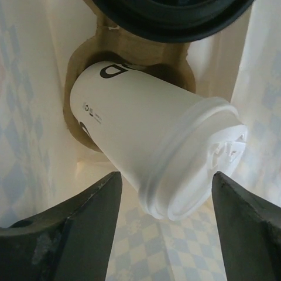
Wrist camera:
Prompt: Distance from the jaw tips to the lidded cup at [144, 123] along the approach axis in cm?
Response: 3.4 centimetres.

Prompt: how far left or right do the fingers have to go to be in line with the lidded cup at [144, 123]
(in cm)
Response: 1.4 centimetres left.

